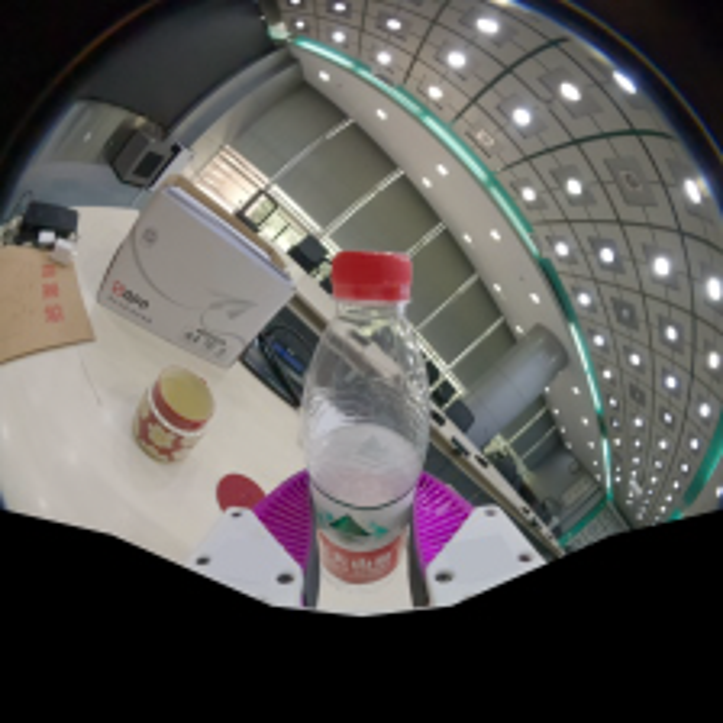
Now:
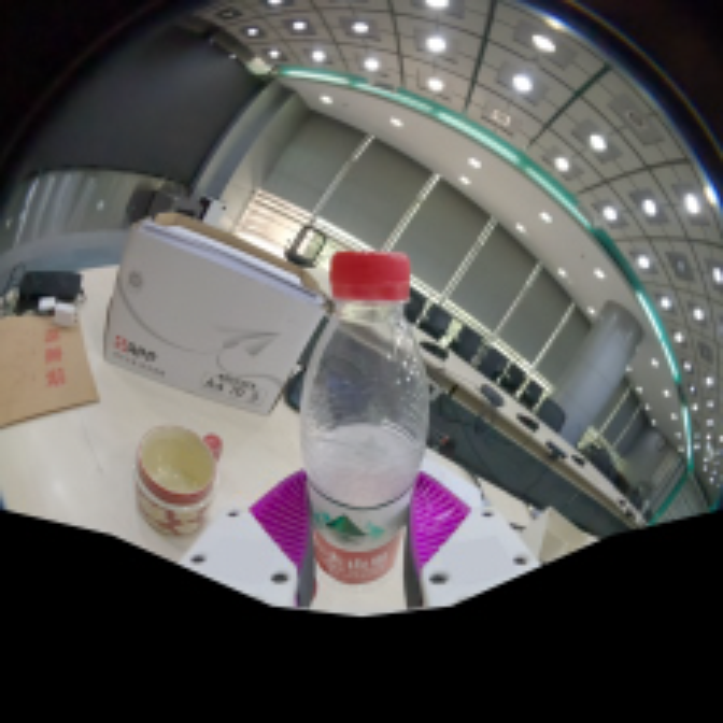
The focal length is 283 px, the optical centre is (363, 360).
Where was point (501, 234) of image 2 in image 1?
[447, 238]
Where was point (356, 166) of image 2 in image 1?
[327, 144]
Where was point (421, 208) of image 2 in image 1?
[375, 197]
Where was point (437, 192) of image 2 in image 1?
[396, 186]
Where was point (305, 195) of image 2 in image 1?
[268, 160]
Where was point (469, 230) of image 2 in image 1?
[416, 229]
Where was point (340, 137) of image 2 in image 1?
[322, 113]
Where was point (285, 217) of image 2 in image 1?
[243, 178]
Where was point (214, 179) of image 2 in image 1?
[191, 128]
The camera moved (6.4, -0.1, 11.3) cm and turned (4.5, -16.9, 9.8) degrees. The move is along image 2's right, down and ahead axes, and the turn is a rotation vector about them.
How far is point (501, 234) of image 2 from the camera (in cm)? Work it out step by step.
In image 1: (447, 238)
Lens distortion: too large to triangulate
Depth ≈ 450.4 cm
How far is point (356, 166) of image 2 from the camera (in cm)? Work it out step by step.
In image 1: (327, 144)
Lens distortion: too large to triangulate
Depth ≈ 413.2 cm
